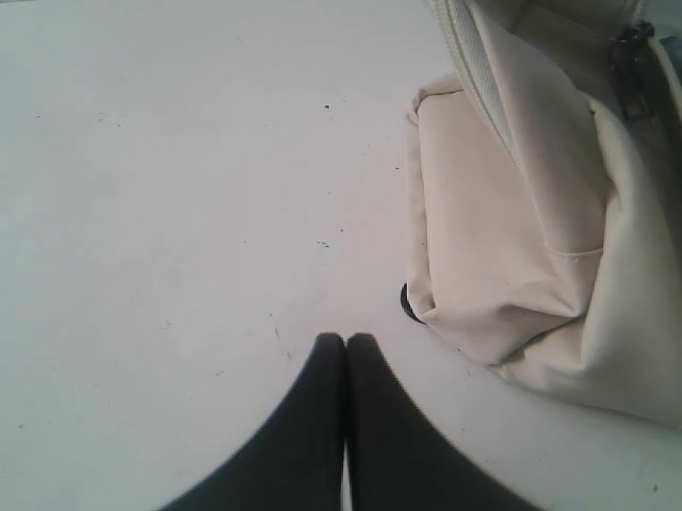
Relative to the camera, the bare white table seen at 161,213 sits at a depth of 35.2 centimeters.
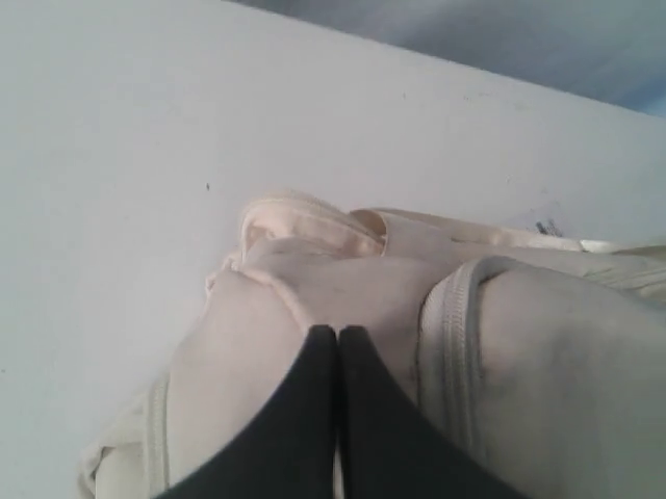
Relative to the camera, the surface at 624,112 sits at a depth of 63.8 centimeters.
